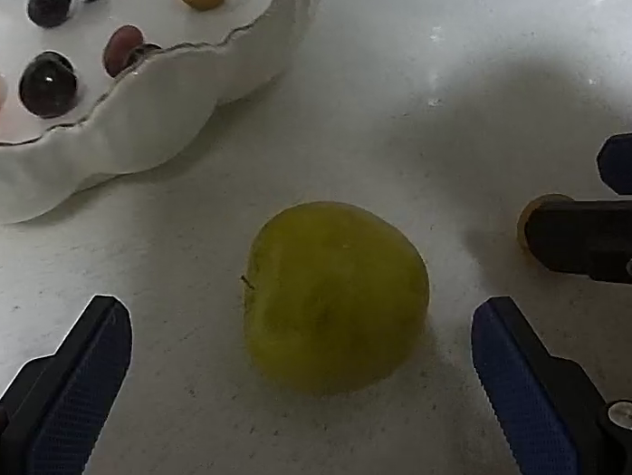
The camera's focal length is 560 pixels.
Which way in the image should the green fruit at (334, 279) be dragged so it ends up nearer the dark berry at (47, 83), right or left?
left
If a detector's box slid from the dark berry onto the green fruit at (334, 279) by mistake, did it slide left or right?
right
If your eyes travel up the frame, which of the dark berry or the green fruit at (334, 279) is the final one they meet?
the dark berry
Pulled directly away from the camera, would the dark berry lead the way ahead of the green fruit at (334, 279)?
yes
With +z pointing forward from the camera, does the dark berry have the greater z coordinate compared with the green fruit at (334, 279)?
yes
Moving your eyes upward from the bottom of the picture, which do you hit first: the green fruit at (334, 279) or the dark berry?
the green fruit
